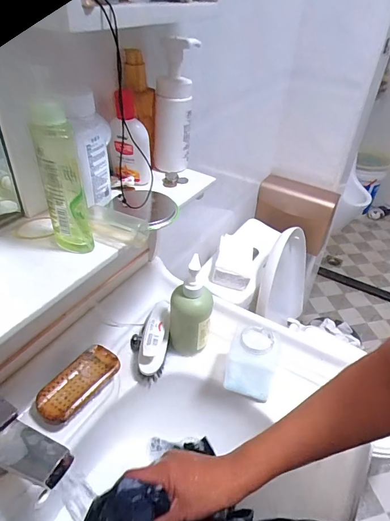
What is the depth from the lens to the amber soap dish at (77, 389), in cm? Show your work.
Edges: (41, 418), (112, 352)
True size across the line of sight ≈ 14.3 cm
Apparent size = √((112 - 41)² + (418 - 352)²) = 97 px
Focal length ≈ 360 px
Depth = focal length · true size / apparent size = 360 · 14.3 / 97 = 53.1 cm
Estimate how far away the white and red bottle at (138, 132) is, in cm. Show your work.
Edges: (127, 89), (129, 177)
True size across the line of sight ≈ 11.4 cm
Apparent size = √((129 - 127)² + (177 - 89)²) = 88 px
Depth = focal length · true size / apparent size = 360 · 11.4 / 88 = 46.6 cm
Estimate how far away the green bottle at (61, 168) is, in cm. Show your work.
Edges: (44, 101), (80, 253)
True size across the line of sight ≈ 15.3 cm
Apparent size = √((80 - 44)² + (253 - 101)²) = 156 px
Depth = focal length · true size / apparent size = 360 · 15.3 / 156 = 35.3 cm
